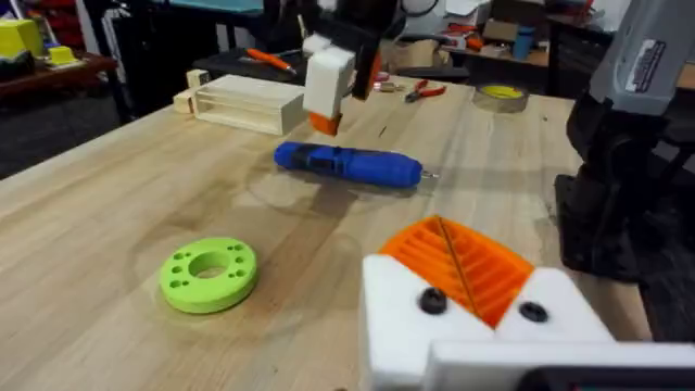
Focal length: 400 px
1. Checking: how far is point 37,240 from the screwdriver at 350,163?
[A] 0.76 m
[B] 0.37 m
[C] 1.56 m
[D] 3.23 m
B
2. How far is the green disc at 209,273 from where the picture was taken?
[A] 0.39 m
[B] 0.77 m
A
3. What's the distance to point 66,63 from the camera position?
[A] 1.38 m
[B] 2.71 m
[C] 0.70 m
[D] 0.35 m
A
